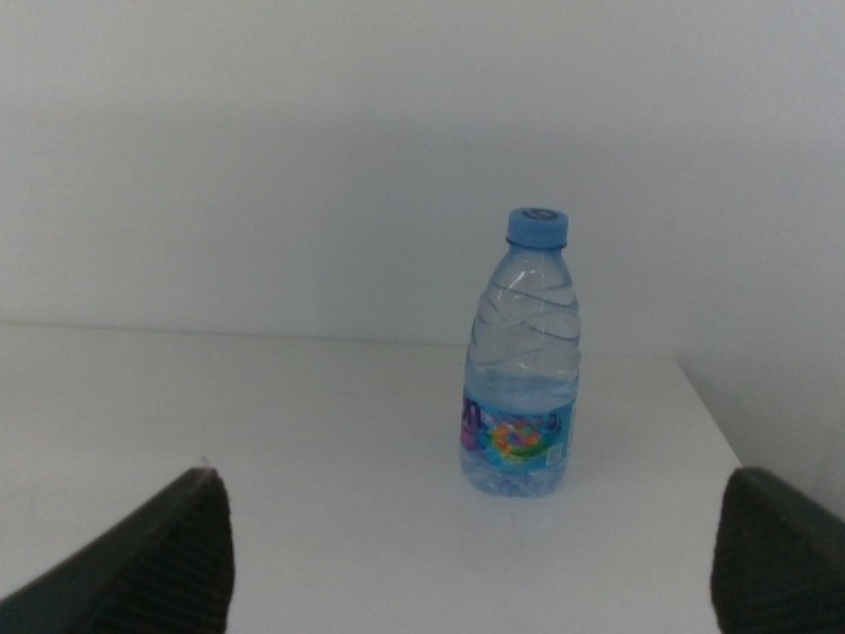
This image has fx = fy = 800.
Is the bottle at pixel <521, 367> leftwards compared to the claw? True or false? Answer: False
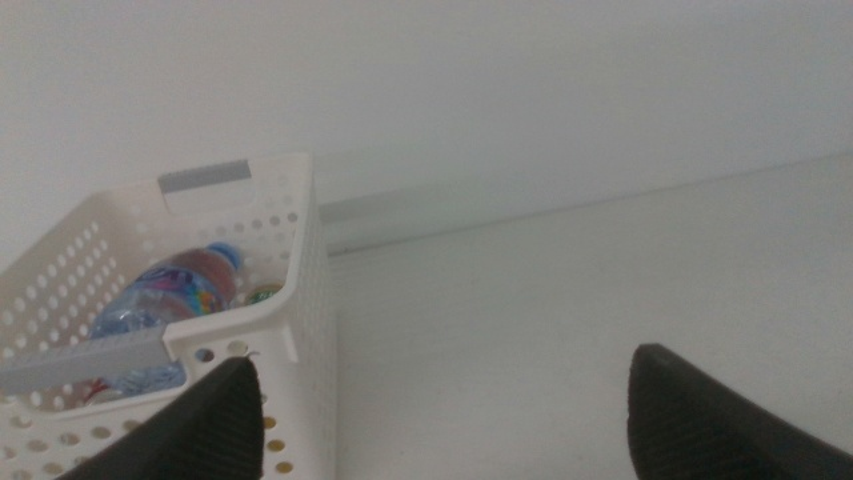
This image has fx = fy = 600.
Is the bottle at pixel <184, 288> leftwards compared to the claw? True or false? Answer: True
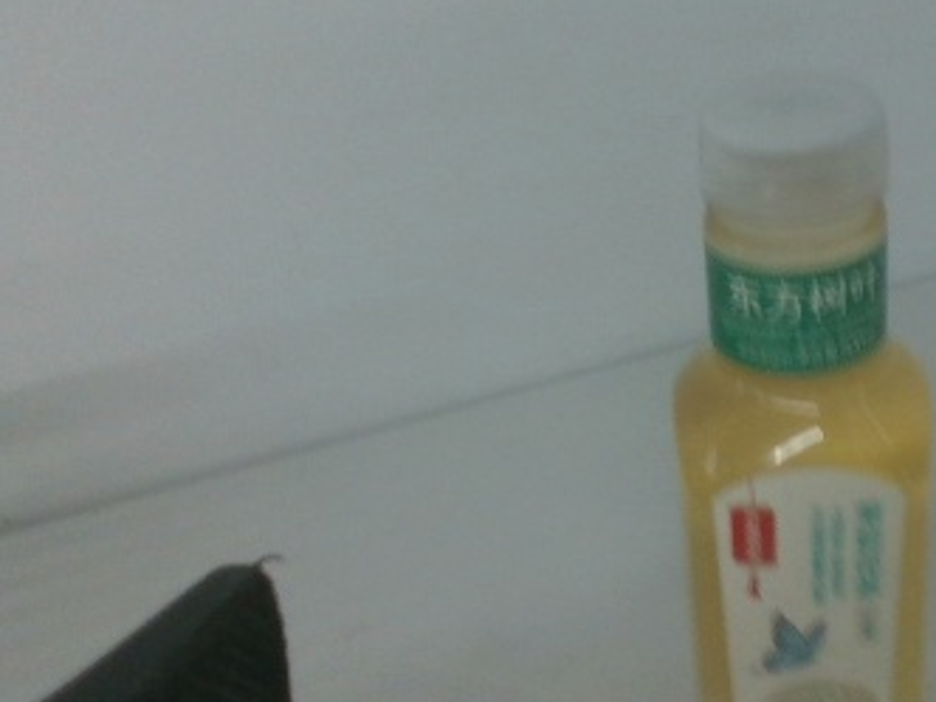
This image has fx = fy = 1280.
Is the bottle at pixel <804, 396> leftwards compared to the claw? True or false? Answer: False
